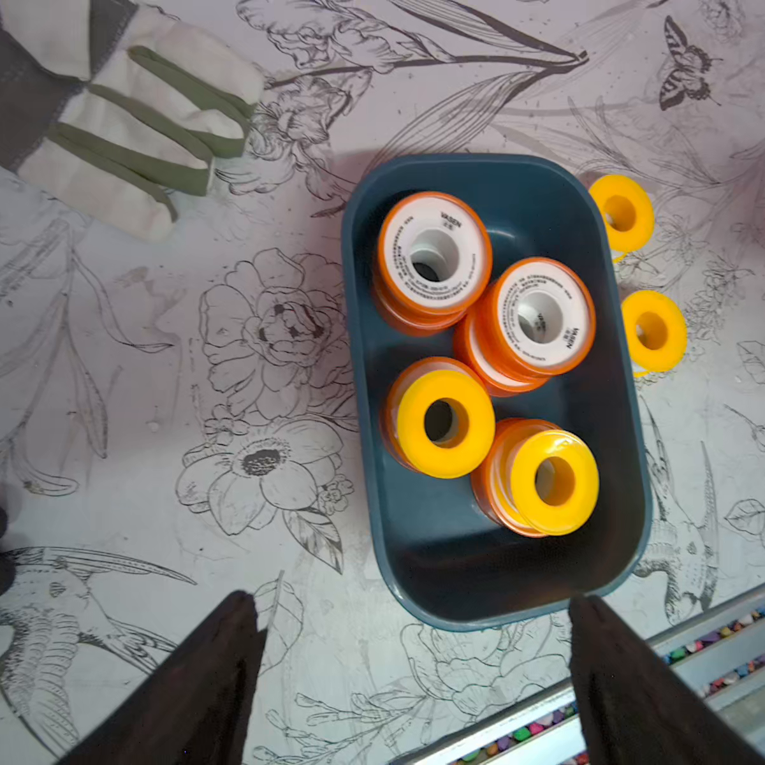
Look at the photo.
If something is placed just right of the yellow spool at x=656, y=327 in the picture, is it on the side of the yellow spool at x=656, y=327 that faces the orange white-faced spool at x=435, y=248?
no
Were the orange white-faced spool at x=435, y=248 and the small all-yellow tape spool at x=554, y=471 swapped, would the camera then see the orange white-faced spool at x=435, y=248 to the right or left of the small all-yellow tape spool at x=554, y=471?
right
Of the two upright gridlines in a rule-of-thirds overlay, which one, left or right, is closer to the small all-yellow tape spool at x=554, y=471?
right
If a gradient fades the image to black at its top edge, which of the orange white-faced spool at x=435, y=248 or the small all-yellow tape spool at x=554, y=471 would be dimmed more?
the orange white-faced spool
